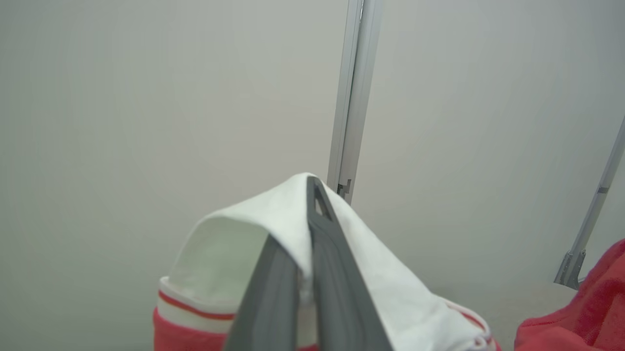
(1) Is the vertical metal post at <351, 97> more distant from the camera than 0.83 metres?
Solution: no
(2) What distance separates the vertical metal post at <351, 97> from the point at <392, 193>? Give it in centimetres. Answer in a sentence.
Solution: In the real scene, the vertical metal post at <351, 97> and the point at <392, 193> are separated by 25.5 centimetres, point to point.
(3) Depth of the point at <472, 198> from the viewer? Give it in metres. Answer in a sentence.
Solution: From the lens, the point at <472, 198> is about 0.657 metres away.
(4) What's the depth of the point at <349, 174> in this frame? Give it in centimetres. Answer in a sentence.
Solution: The depth of the point at <349, 174> is 54.0 centimetres.
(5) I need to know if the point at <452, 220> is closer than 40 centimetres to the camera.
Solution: no
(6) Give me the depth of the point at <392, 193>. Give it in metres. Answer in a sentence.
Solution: The depth of the point at <392, 193> is 0.583 metres.
